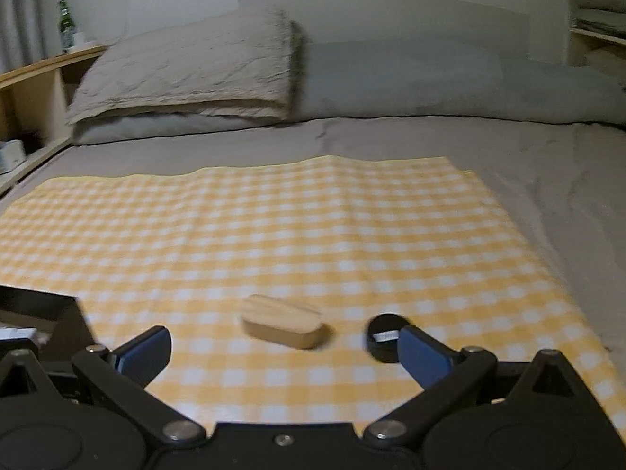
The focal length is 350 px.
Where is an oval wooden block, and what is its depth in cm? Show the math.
Location: (281, 321)
Edge pixels: (278, 343), (288, 301)
Apparent span = √((288 − 278)² + (343 − 301)²) = 43 px
Real span ≈ 4.3 cm
Distance = focal length × real span ÷ apparent span = 350 × 4.3 ÷ 43 = 35.0 cm
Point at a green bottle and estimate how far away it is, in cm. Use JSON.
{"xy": [67, 29], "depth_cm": 102.0}
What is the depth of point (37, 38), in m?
1.026
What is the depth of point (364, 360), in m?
0.308
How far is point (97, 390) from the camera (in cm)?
6.7
